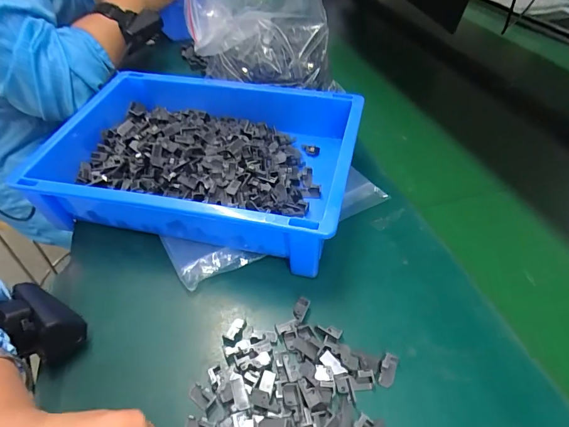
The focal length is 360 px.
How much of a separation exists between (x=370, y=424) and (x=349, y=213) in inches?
7.66

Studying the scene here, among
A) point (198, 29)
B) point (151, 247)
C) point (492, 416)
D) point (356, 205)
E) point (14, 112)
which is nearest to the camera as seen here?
point (492, 416)

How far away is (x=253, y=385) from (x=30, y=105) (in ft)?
1.622

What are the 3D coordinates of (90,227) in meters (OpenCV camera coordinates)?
(-0.198, 0.014, 0.370)

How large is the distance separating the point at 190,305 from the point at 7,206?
554 mm

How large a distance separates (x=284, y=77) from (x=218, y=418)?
35.0cm

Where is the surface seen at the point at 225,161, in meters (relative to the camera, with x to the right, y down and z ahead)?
(-0.060, -0.053, 0.369)

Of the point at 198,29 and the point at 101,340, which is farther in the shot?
the point at 198,29

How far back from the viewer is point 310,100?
0.411 m

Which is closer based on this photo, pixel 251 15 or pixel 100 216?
pixel 100 216

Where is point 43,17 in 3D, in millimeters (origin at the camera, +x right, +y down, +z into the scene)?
(-329, -267, 496)

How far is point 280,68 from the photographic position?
16.19 inches

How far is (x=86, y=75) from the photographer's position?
510mm

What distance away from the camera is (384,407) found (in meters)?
0.254

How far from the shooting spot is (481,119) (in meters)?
0.659

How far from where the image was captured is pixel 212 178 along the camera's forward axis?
35.7 cm

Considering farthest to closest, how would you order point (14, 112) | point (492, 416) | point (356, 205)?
point (14, 112)
point (356, 205)
point (492, 416)

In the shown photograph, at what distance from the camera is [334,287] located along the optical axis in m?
0.320

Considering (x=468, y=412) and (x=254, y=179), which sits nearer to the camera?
(x=468, y=412)

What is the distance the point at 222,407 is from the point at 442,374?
0.159m

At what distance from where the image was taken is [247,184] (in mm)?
362

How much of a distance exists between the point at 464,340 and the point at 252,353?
162 mm

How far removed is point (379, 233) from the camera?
0.358m
